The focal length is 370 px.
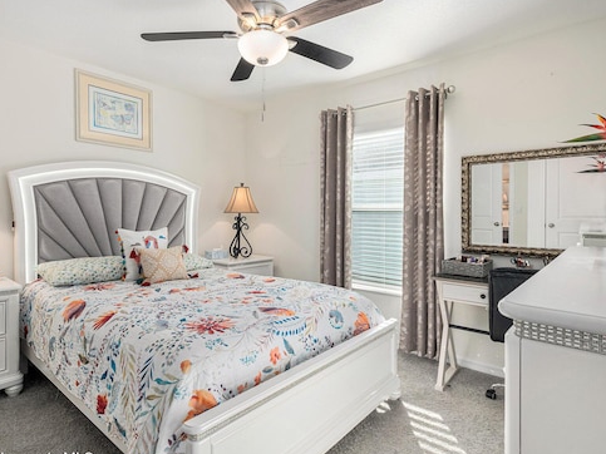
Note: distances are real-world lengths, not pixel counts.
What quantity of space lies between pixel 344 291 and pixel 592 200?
1752mm

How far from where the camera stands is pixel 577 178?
2.69 m

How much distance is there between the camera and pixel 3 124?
2565 millimetres

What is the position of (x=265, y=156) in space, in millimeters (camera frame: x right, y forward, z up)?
(-468, 4391, 855)

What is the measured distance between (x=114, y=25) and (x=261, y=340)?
7.68 feet

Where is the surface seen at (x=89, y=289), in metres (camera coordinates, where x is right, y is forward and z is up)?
(-1.45, 2.38, -0.42)

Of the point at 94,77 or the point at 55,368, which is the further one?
the point at 94,77

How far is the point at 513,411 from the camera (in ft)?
2.62

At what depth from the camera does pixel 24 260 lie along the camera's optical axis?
2601 mm

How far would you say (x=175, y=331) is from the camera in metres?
1.59

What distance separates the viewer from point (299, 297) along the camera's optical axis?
7.36ft

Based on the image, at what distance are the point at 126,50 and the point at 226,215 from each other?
2131 mm

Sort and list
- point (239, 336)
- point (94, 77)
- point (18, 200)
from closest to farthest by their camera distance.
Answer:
point (239, 336), point (18, 200), point (94, 77)

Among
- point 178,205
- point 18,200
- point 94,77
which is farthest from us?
point 178,205

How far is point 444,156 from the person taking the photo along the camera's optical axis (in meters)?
3.21

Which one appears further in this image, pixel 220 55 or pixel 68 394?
pixel 220 55

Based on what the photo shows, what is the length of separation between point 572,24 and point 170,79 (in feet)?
10.6

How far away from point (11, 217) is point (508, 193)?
12.5 feet

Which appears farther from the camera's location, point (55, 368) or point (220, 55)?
point (220, 55)

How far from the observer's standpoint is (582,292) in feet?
2.96

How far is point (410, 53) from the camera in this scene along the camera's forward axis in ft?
10.0

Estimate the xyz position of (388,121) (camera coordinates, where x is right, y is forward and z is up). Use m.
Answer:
(0.78, 3.53, 1.00)

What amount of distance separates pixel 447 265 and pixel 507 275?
1.65ft
